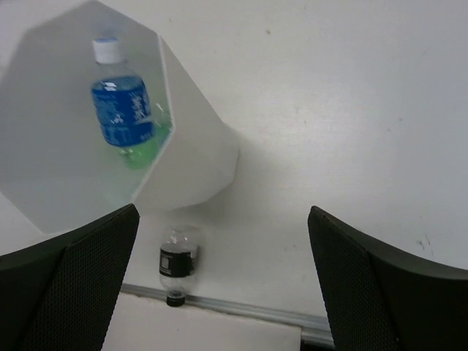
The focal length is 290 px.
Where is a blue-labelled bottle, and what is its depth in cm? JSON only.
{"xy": [119, 93], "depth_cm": 31.2}
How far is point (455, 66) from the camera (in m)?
0.417
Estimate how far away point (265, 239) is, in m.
0.484
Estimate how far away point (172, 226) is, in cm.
53.8
